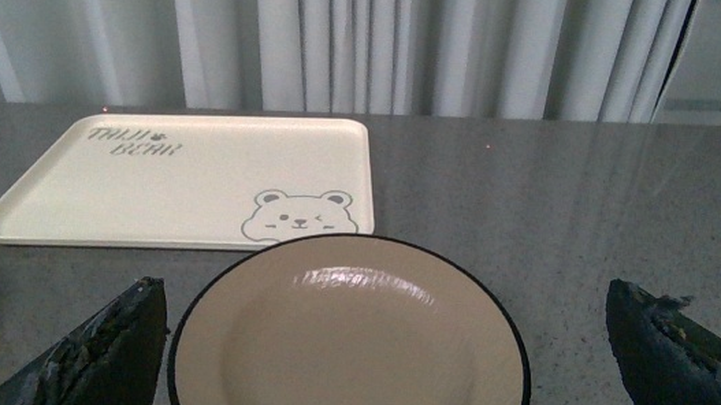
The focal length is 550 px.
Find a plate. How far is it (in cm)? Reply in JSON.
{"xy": [344, 364], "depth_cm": 36.9}
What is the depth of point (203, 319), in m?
0.37
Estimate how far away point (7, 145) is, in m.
0.68
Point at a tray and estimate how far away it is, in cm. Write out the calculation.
Pixel: (188, 181)
Opposite edges: (20, 179), (369, 185)
Size in the image = sqrt((369 - 20)^2 + (185 - 179)^2) = 349 px
True size ≈ 37.8 cm
Distance = focal length * true size / size in the image = 550 * 37.8 / 349 = 59.6 cm
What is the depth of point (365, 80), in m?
0.73
